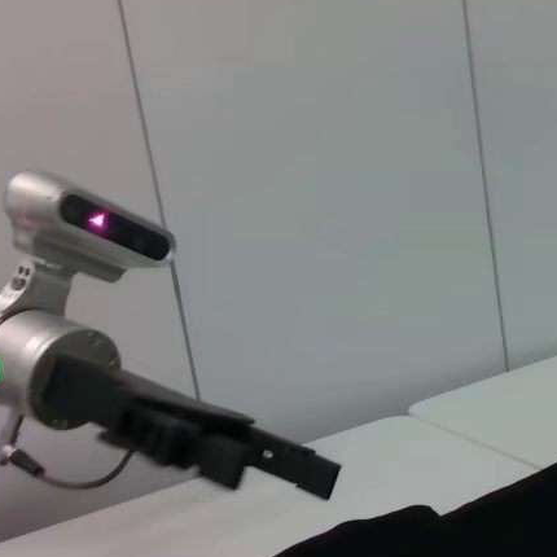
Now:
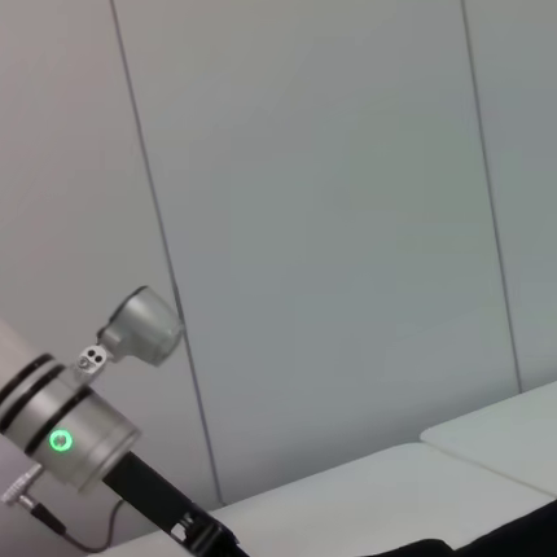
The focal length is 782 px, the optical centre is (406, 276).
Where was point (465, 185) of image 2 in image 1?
[459, 166]
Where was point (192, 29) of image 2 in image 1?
[194, 1]
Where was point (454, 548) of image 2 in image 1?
[440, 514]
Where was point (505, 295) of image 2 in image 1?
[496, 276]
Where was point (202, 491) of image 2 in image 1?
hidden
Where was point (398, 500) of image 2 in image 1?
[386, 469]
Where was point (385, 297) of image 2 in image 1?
[377, 273]
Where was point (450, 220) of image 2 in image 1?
[443, 200]
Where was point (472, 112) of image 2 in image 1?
[468, 93]
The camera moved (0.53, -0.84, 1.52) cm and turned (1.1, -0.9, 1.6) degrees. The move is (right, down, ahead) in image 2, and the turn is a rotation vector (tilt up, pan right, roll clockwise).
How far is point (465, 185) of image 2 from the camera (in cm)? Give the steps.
In image 1: (459, 166)
Lens distortion: small
With the camera's turn undone = (459, 166) rotated by (-1.1, 0.9, -1.6) degrees = (468, 180)
Disparity in y = 180 - 185 = -5 px, too small to triangulate
Depth ~ 96.0 cm
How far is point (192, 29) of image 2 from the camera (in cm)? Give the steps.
In image 1: (194, 1)
Lens distortion: small
With the camera's turn undone = (194, 1) rotated by (-1.1, 0.9, -1.6) degrees = (201, 25)
Disparity in x = 201 - 192 = 9 px, too small to triangulate
Depth ~ 80.9 cm
